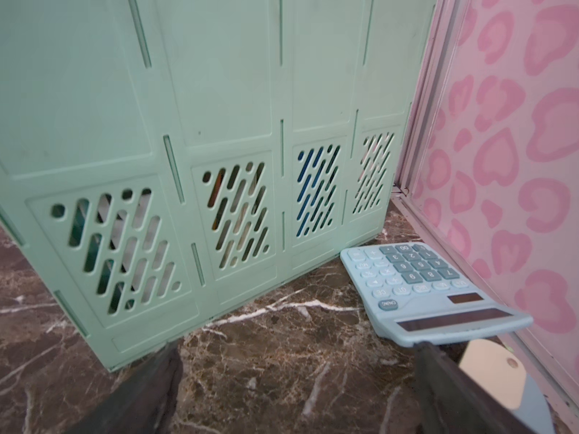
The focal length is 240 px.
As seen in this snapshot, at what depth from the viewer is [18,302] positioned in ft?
0.837

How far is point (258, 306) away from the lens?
0.818 ft

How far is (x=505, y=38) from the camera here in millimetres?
311

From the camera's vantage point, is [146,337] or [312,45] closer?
[312,45]

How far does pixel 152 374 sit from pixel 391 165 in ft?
0.928

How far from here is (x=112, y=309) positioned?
17.4cm

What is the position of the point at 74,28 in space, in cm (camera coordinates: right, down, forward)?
(-9.4, -7.7, 11.0)

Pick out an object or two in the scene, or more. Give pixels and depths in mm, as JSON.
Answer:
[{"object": "blue-grey calculator", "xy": [421, 286], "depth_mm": 240}]

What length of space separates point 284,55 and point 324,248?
0.185 m

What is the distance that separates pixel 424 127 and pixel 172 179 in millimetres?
472

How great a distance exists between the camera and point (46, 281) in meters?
0.144

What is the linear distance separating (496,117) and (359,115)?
0.247m

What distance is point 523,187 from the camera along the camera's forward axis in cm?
29.3

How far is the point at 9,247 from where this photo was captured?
32.4 cm

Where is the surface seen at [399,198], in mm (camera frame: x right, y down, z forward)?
(219, -35, 475)

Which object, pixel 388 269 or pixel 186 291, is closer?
pixel 186 291

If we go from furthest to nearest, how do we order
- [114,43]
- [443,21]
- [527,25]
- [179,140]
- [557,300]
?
[443,21]
[527,25]
[557,300]
[179,140]
[114,43]

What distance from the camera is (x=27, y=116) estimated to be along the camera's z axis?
0.113 m
